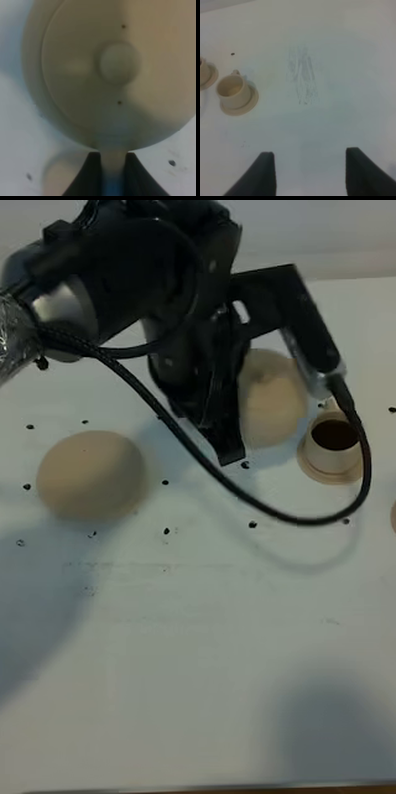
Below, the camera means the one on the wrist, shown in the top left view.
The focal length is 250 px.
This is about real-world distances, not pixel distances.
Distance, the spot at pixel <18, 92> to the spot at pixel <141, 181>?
192 mm

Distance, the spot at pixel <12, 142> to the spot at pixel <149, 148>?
146 mm

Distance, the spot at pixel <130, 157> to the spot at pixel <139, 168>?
11 mm

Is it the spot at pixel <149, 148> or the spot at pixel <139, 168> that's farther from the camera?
The spot at pixel <149, 148>

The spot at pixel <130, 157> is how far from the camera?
112 mm

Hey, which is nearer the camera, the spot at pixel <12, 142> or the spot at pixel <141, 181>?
The spot at pixel <141, 181>

